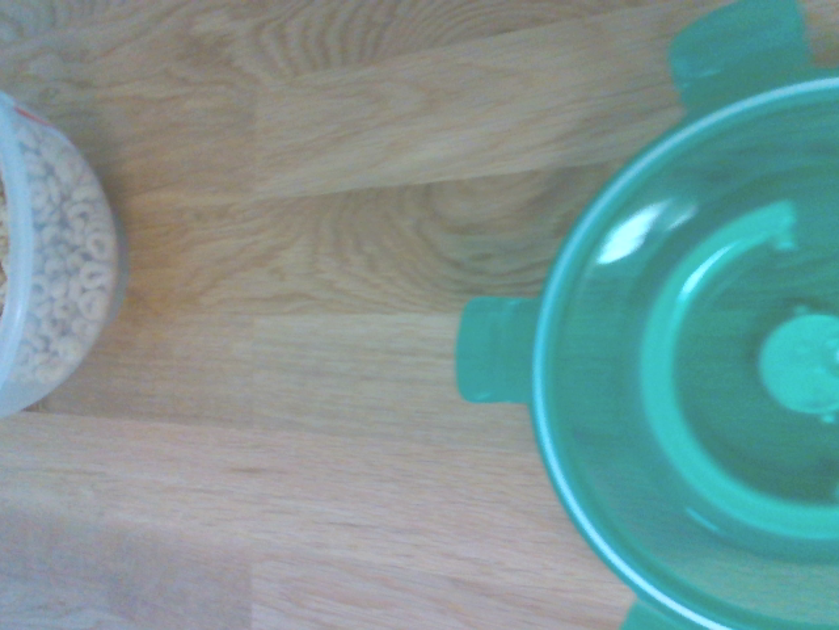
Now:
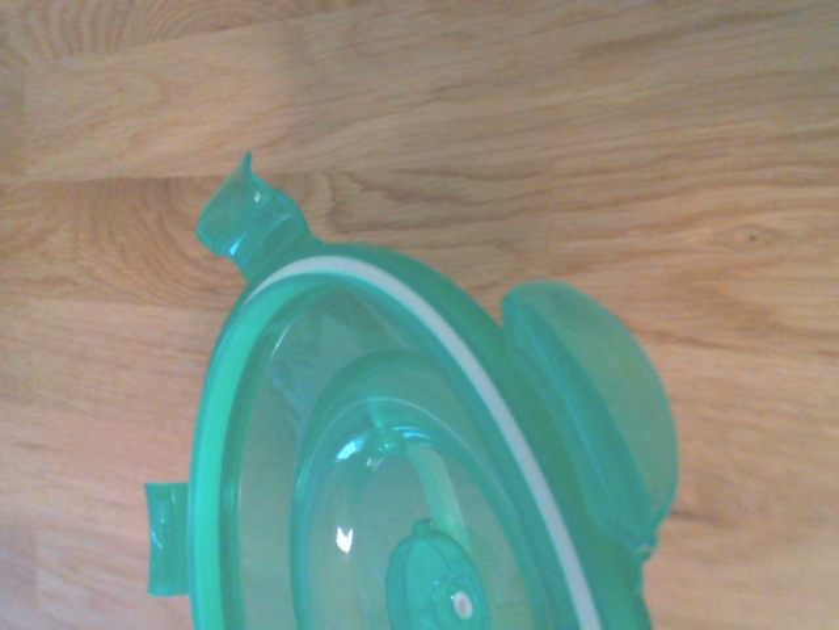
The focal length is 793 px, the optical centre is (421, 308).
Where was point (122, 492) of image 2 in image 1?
[361, 513]
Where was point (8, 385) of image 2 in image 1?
[223, 408]
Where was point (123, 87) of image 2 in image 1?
[379, 97]
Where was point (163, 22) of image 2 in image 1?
[430, 31]
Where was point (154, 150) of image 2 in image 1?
[414, 157]
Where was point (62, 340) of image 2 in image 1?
[292, 357]
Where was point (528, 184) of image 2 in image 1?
out of view
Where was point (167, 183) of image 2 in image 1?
[429, 188]
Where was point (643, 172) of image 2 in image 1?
out of view
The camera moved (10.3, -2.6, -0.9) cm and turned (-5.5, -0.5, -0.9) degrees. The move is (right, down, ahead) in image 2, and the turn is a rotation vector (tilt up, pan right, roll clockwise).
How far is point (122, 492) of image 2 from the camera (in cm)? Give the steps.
Same point in image 1: (361, 513)
Lens distortion: small
With the camera's turn undone = (361, 513) rotated by (5.5, 0.5, 0.9) degrees = (367, 433)
Shift in x = 367 − 122 = 245 px
Pixels from centre = 367 − 421 = -54 px
Depth = (focal length × move right − pixels from centre × move ahead) / shift = (793 × 10.3 − (-54) × (-0.9)) / 245 = (8167.9 − 48.6) / 245 = 8119.3 / 245 = 33.1 cm
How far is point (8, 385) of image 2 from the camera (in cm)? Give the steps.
Same point in image 1: (223, 408)
Lens distortion: small
With the camera's turn undone = (223, 408) rotated by (5.5, 0.5, 0.9) degrees = (231, 328)
Shift in x = 231 − 8 = 223 px
Pixels from centre = 231 − 421 = -190 px
Depth = (focal length × move right − pixels from centre × move ahead) / shift = (793 × 10.3 − (-190) × (-0.9)) / 223 = (8167.9 − 171) / 223 = 7996.9 / 223 = 35.9 cm
